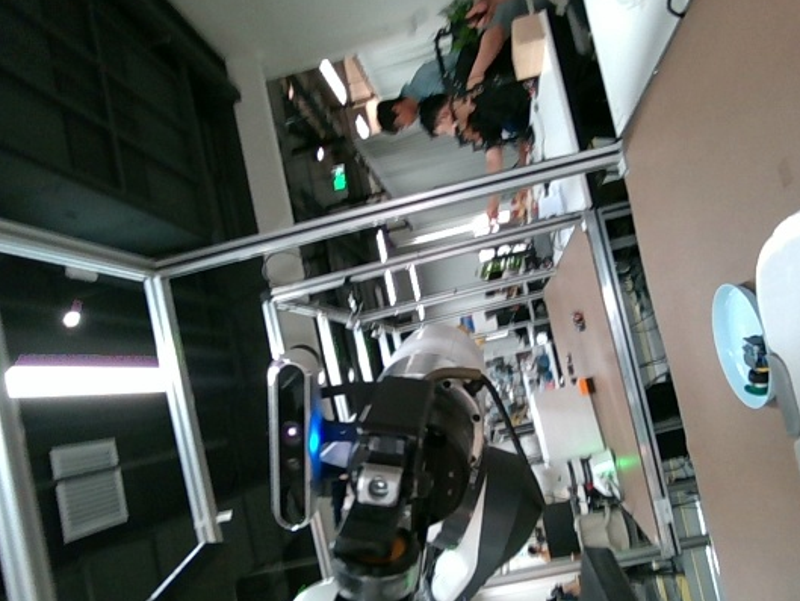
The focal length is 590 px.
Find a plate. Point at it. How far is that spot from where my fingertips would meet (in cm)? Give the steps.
Where the fingertips would meet: at (412, 559), depth ≈ 16.4 cm
Plate: at (735, 305), depth ≈ 85.9 cm
Forward = object depth - fingertip depth = 85.9 - 16.4 = 69.5 cm
Right of the fingertips ≈ 43.0 cm
Down from the fingertips ≈ -12.0 cm
Distance = sqrt(forward^2 + right^2 + down^2) = sqrt(69.5^2 + 43.0^2 + (-12.0)^2) = 82.6 cm
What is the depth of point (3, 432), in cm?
91.2
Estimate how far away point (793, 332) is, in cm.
39.9
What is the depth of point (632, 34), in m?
1.061
